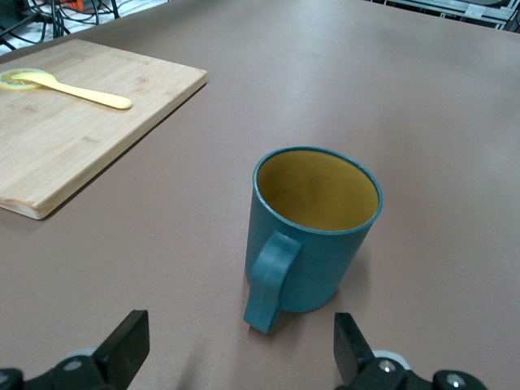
where's the cup at [317, 203] from the tool tip, lateral vertical and depth
[A] right: 53 mm, then up: 51 mm, then forward: 85 mm [B] left: 53 mm, then down: 51 mm, then forward: 85 mm [C] left: 53 mm, then up: 51 mm, then forward: 85 mm [D] right: 53 mm, then down: 51 mm, then forward: 85 mm
A
